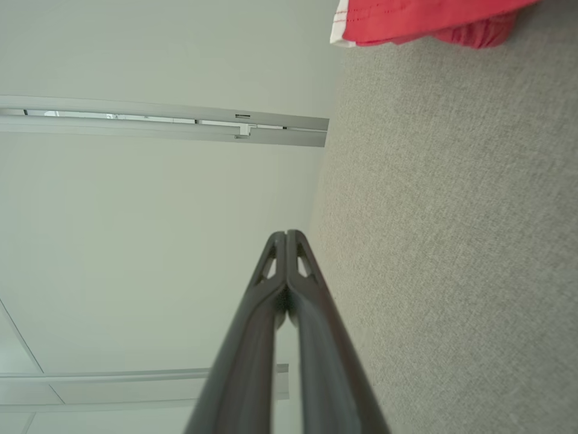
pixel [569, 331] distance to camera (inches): 4.9
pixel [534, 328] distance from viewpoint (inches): 5.4
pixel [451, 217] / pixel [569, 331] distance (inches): 3.3
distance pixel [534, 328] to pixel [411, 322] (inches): 3.6
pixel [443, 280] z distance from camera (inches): 7.7
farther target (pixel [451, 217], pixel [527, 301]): pixel [451, 217]
